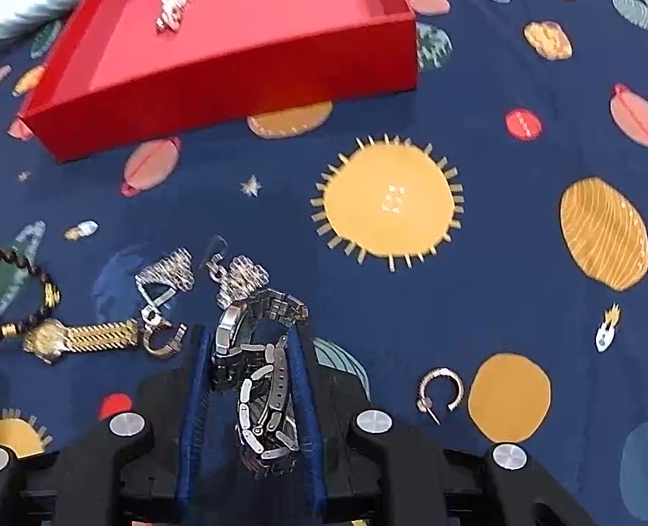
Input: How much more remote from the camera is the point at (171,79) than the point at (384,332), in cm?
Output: 3
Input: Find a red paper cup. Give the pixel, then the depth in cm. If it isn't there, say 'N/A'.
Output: N/A
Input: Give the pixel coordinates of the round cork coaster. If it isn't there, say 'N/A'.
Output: N/A
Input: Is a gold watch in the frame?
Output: yes
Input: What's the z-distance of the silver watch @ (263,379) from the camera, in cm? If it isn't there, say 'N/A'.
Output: 12
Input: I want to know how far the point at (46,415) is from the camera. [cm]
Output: 18
